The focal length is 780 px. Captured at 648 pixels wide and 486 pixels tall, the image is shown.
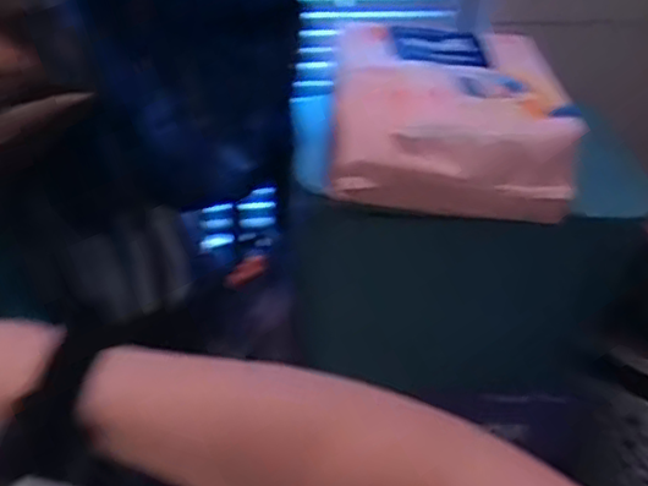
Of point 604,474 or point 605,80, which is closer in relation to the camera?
point 604,474

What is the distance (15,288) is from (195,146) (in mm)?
222

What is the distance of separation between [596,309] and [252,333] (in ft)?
1.279

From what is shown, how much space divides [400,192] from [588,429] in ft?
1.640

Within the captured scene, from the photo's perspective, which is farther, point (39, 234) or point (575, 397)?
point (575, 397)

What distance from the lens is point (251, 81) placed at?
28.56 inches

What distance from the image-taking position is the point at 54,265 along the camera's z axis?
76.2 cm

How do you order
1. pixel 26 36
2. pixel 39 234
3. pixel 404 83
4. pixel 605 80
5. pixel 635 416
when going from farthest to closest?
pixel 605 80, pixel 635 416, pixel 39 234, pixel 404 83, pixel 26 36

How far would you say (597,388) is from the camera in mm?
936

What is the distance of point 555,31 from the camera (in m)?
1.270

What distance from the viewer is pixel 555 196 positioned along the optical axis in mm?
653

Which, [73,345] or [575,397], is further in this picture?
[575,397]

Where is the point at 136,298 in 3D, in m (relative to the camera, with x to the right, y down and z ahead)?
(-0.196, 0.058, 0.818)

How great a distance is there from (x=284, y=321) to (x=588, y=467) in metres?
0.456

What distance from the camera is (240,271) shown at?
778 millimetres

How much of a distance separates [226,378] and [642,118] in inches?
42.41

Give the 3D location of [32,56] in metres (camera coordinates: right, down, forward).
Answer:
(-0.222, -0.142, 0.601)

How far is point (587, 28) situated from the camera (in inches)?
47.52

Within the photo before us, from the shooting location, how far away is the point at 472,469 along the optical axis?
30.5 cm

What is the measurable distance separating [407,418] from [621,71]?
1.030 m

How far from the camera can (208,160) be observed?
29.06 inches

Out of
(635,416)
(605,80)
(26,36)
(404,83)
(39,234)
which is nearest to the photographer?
(26,36)

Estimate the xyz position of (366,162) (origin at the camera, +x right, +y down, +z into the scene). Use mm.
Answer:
(35, -66, 637)
